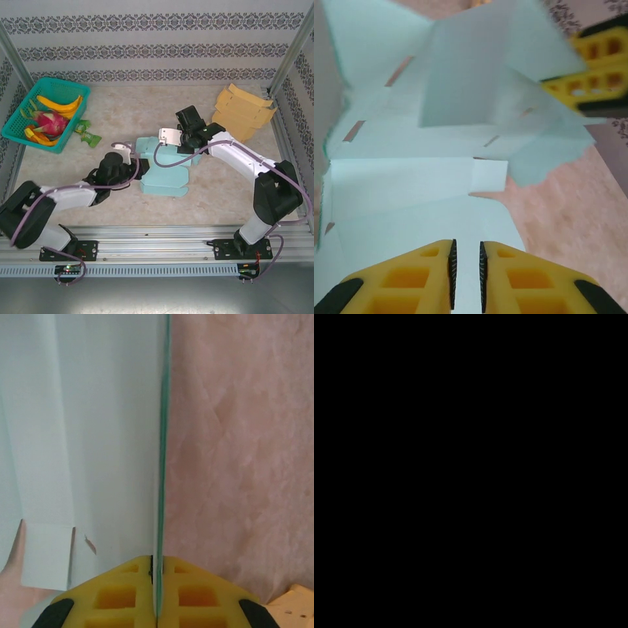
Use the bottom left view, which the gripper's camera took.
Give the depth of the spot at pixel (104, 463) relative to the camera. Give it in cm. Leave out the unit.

18.4

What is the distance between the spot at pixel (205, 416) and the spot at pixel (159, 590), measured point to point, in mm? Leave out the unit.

220

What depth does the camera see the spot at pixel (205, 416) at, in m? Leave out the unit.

0.263

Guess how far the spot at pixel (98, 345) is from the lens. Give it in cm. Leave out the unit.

18.1

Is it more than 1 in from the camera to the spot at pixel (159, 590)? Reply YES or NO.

YES

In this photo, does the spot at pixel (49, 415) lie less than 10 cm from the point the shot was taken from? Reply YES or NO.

NO

